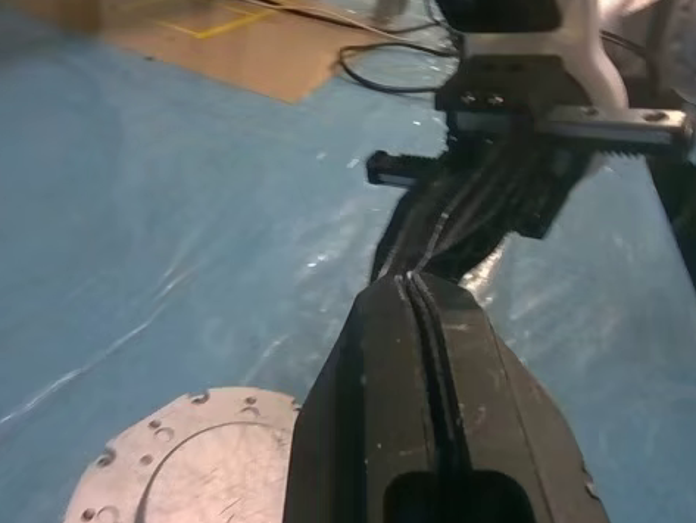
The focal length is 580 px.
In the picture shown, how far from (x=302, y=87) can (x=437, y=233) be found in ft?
1.45

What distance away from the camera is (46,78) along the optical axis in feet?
1.55

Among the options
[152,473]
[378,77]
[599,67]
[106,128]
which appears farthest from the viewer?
[378,77]

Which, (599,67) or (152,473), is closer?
(152,473)

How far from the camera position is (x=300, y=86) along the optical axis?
573mm

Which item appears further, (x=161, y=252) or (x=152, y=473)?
(x=161, y=252)

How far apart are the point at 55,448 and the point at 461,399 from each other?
0.20m

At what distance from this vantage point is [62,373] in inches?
9.51

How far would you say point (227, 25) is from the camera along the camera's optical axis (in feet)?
2.28

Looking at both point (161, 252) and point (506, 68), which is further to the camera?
point (161, 252)

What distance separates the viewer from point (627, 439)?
275mm

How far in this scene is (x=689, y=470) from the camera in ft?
0.88

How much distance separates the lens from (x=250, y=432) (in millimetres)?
186

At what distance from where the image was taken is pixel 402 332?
76mm

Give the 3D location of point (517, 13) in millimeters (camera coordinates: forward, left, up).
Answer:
(178, -53, 77)

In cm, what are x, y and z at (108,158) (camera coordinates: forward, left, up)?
(38.9, 16.2, 7.0)

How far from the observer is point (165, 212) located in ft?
1.15

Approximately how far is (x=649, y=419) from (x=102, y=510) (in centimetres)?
25.4

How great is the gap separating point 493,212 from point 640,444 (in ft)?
0.56

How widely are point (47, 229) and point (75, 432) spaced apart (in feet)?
0.46

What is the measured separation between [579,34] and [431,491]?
0.568 feet

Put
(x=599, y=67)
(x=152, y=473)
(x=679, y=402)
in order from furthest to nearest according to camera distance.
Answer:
(x=679, y=402) > (x=599, y=67) > (x=152, y=473)

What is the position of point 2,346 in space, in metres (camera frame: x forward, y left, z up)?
(0.245, 0.147, -0.036)
